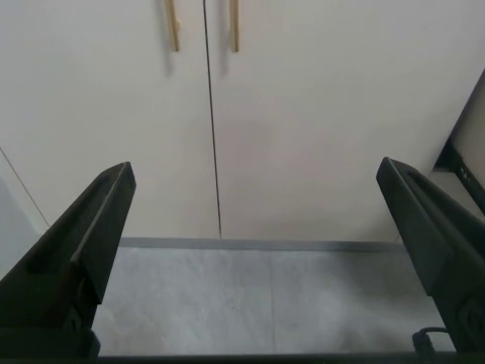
the depth at point x=352, y=67? Tell me briefly.
About 466 millimetres from the camera.
So how far is point x=352, y=67 from the cupboard doors at x=335, y=111? Tell me briefly.
Estimated: 72 millimetres.
As seen in the photo, which lies farther from the camera: point x=247, y=283 or point x=108, y=98? Answer in a sentence.
Point x=247, y=283 sits farther back.
What distance separates point x=260, y=221 from the camera? Tell me briefly.
692 millimetres, roughly.
Please report the distance between the lens and the cupboard doors at x=335, y=111. Tell me briefly.
Roughly 515 millimetres.
